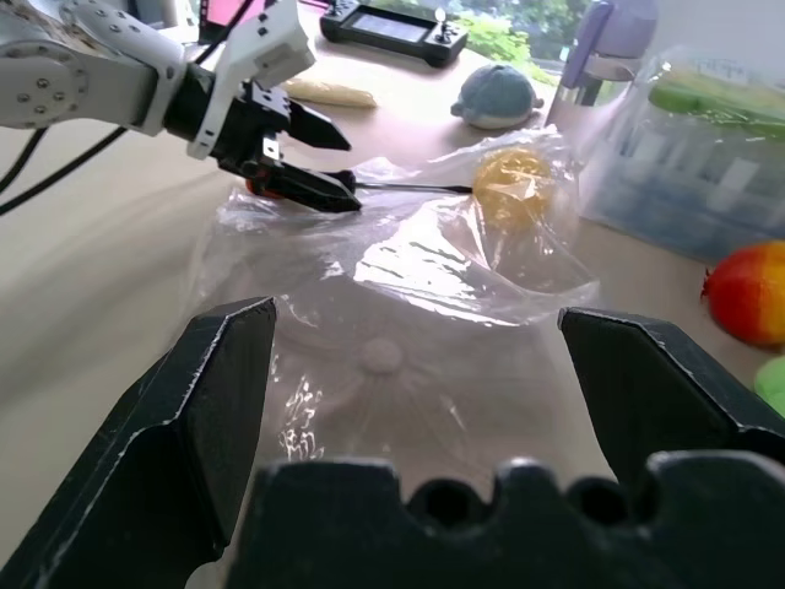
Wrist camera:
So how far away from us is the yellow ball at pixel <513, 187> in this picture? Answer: 344 mm
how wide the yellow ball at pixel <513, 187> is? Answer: 61 mm
